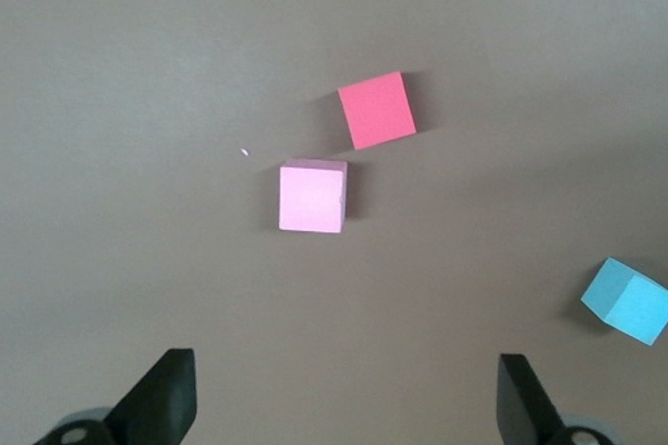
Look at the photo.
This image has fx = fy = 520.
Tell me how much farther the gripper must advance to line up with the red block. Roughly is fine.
I'd say 0.33 metres.
